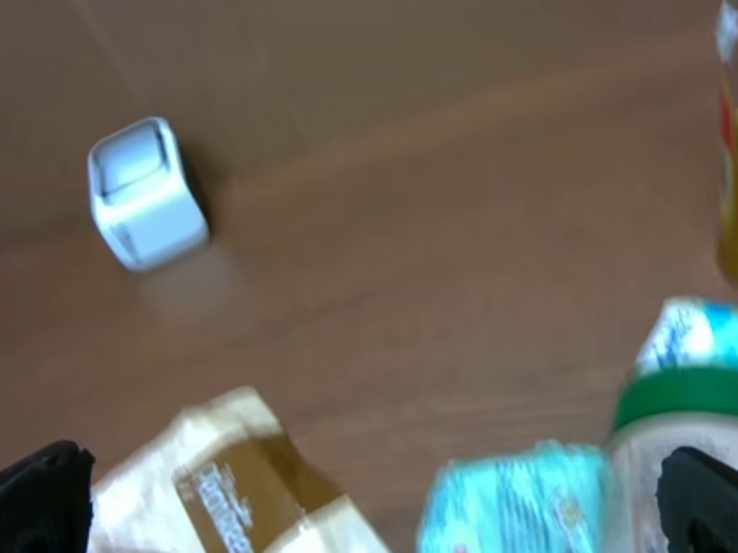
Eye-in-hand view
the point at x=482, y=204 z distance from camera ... 16.3 inches
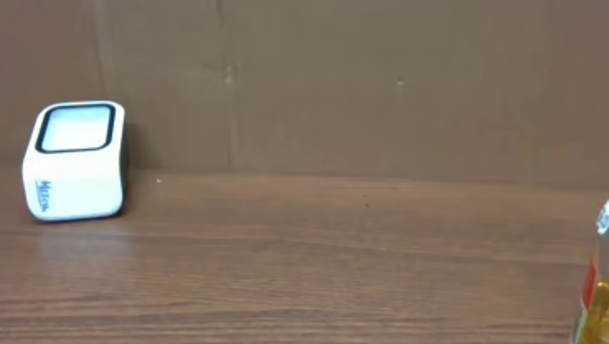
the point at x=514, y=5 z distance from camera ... 21.1 inches
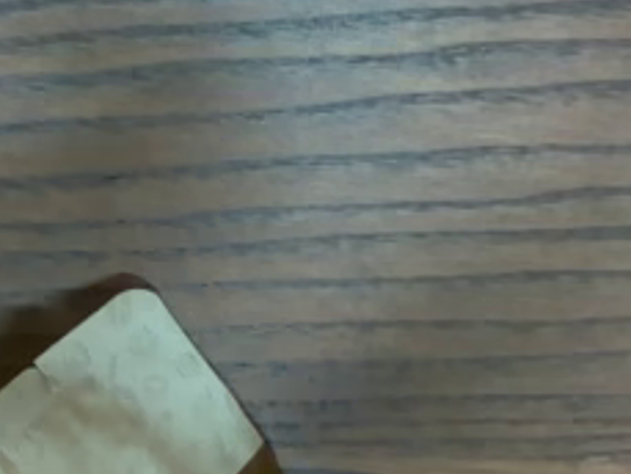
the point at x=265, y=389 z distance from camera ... 7.3 inches
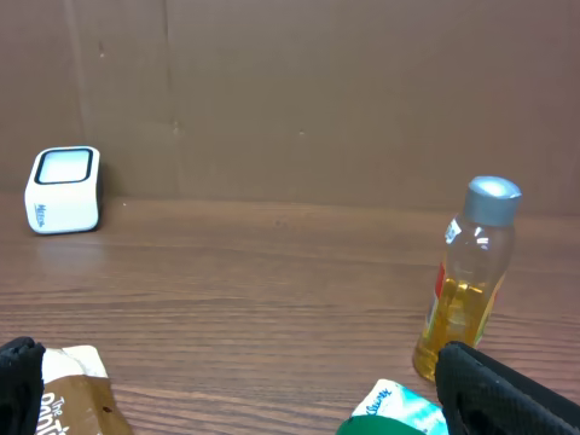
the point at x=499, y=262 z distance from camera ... 11.2 inches
